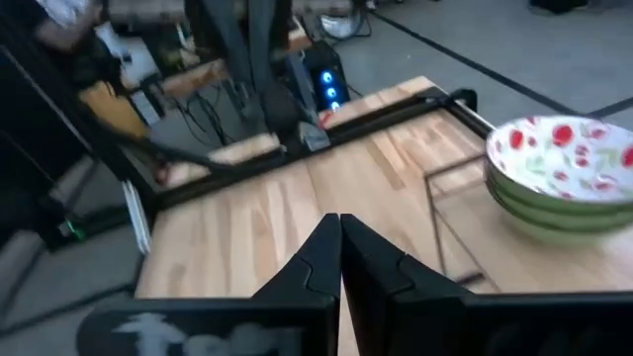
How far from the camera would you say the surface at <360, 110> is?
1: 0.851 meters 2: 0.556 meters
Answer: 1
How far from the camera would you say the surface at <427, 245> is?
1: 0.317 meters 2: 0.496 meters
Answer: 2
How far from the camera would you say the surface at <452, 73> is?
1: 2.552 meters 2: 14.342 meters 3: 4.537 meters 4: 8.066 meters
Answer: 1
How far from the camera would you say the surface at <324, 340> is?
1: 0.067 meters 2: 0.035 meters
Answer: 2
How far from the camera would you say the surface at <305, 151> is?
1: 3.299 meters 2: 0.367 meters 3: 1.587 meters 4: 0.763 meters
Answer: 4
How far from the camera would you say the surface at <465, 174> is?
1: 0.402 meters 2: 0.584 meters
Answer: 2
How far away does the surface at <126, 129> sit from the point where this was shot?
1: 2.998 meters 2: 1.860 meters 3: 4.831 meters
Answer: 2
